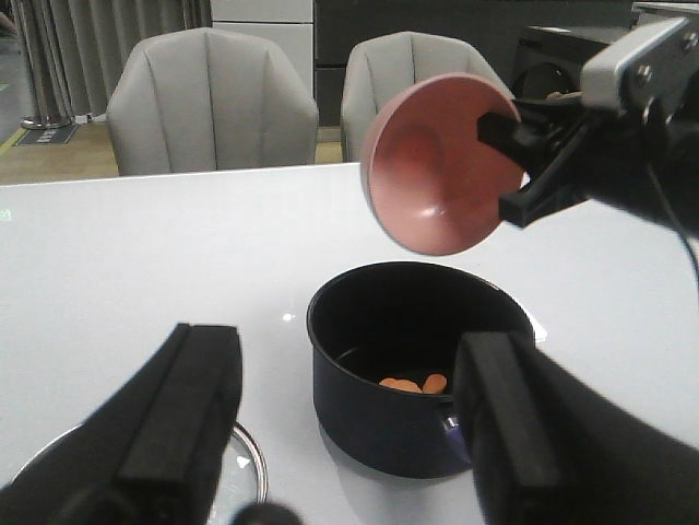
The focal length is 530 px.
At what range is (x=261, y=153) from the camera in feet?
4.46

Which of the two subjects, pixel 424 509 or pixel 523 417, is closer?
pixel 523 417

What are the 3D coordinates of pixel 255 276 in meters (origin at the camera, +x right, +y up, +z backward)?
(-0.111, -0.044, -0.622)

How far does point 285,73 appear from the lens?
1309 mm

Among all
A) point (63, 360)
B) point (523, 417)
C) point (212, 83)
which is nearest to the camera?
point (523, 417)

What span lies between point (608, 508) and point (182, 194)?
2.669 feet

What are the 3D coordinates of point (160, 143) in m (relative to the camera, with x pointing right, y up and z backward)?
(-0.450, 0.223, -1.271)

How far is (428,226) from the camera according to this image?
1.355ft

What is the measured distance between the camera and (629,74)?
0.900ft

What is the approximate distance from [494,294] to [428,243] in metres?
0.08

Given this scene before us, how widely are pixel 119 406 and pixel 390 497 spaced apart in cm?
33.2

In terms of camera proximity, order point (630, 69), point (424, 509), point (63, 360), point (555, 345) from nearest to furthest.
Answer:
point (630, 69) → point (424, 509) → point (63, 360) → point (555, 345)

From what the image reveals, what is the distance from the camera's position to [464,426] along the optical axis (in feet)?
0.35

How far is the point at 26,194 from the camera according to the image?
0.80 metres

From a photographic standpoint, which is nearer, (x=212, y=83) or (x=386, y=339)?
(x=386, y=339)

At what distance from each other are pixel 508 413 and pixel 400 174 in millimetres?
335

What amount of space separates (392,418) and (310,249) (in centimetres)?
35.5

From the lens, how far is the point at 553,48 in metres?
2.19

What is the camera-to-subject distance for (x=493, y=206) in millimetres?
408

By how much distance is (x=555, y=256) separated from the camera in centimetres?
68.6

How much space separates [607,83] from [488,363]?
230 mm

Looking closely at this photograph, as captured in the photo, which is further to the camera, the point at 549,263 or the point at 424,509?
the point at 549,263

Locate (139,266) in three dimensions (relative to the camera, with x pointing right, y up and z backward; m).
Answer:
(-0.248, -0.033, -0.633)
